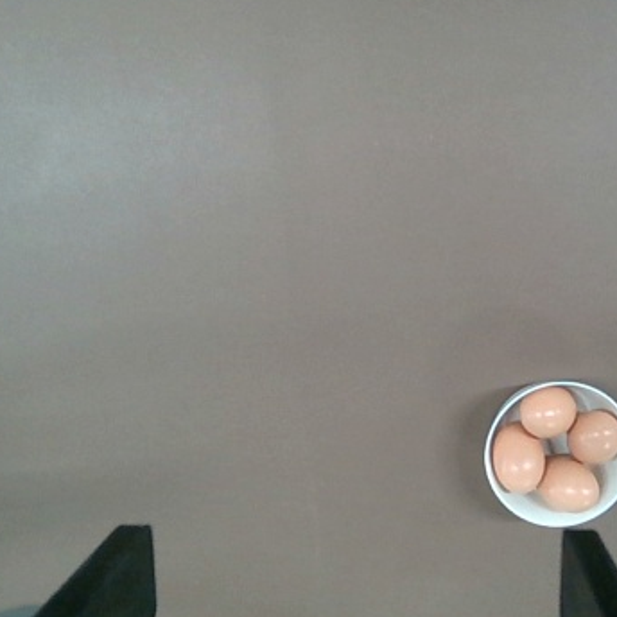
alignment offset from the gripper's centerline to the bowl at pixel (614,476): 17 centimeters to the right; 13 centimeters down
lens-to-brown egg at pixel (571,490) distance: 52 centimeters
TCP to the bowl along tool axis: 36 centimeters
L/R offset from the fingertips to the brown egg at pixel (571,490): 14 centimeters to the right
